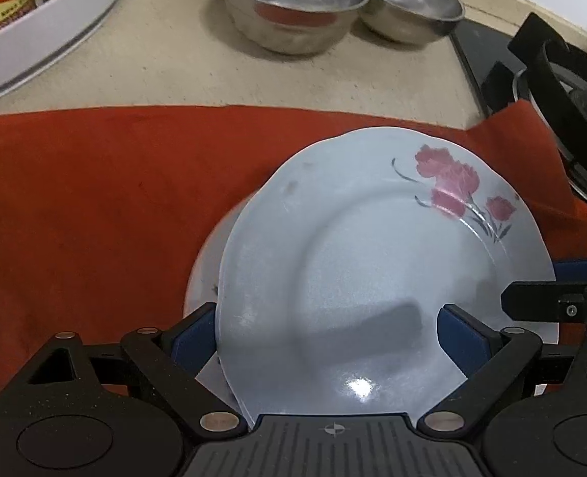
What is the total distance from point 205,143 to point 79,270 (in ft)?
0.343

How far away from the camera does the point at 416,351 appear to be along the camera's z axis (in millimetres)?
157

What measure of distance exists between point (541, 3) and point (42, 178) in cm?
61.1

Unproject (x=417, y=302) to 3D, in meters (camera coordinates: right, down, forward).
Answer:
(0.056, 0.030, 0.163)

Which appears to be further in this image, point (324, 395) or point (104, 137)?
point (104, 137)

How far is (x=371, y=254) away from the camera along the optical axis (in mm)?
164

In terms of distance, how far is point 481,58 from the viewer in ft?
1.035

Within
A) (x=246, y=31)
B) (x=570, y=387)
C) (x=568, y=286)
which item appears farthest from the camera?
(x=246, y=31)

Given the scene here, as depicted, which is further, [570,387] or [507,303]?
[507,303]

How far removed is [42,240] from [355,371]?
0.581 feet

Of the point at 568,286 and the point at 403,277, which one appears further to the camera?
the point at 403,277

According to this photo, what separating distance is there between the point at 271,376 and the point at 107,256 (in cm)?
10.6

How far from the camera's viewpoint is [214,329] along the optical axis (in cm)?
13.5

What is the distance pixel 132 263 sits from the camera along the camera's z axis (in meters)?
0.178

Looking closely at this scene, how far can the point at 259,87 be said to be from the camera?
0.247m

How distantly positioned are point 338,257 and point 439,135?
0.487 ft

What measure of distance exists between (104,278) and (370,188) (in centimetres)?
13.9

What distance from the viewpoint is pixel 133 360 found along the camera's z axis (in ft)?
0.269

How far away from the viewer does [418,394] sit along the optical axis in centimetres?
14.8

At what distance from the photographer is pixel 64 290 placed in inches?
6.51

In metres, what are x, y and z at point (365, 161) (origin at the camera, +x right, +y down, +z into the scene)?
(0.033, -0.035, 0.165)

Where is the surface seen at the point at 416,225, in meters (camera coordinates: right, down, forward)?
(0.058, -0.006, 0.169)

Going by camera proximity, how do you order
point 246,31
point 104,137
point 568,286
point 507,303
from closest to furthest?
1. point 568,286
2. point 507,303
3. point 104,137
4. point 246,31
